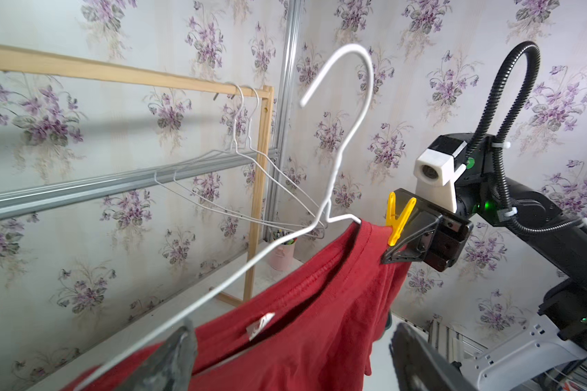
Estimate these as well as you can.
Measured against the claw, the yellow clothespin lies right.
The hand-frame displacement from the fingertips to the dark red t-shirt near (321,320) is 2.4 cm to the right, 10.2 cm down and 8.7 cm forward.
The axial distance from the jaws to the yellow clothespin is 16.6 cm.
